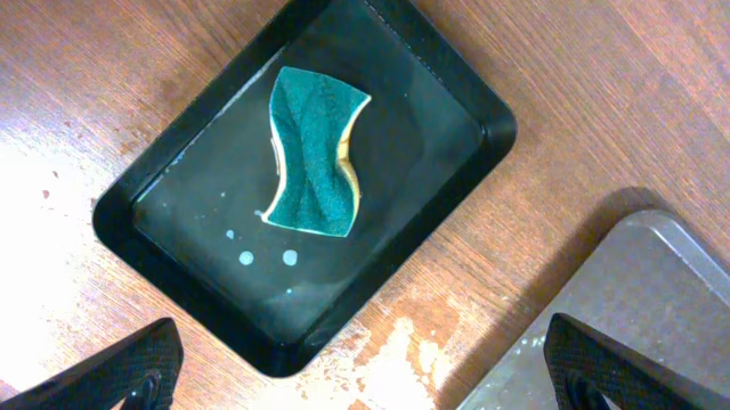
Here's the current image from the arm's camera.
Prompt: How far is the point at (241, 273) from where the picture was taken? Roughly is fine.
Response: I'd say 30 cm.

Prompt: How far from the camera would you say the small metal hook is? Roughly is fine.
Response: The camera can't see the small metal hook from here.

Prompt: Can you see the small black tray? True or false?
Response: True

